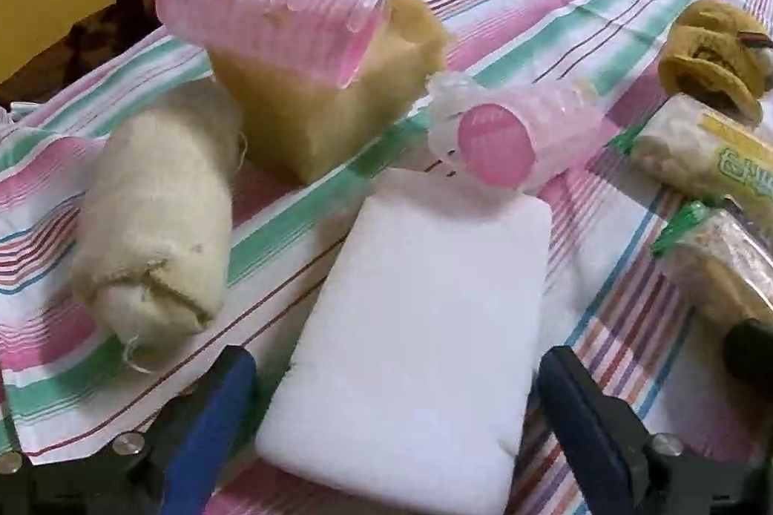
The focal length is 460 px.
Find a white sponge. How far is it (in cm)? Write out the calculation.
Position in the image: (421, 347)
Edge pixels: (316, 298), (536, 369)
Span in pixels = √((536 - 316)² + (369 - 298)²) = 231 px
Actual span ≈ 5.8 cm
Distance = focal length × actual span / span in pixels = 460 × 5.8 / 231 = 11.5 cm
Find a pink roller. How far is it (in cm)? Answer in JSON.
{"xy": [514, 143], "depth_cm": 12.4}
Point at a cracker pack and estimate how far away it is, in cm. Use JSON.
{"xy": [755, 288], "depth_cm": 10.1}
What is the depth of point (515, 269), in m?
0.121
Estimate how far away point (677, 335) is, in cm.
12.2
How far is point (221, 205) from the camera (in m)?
0.119
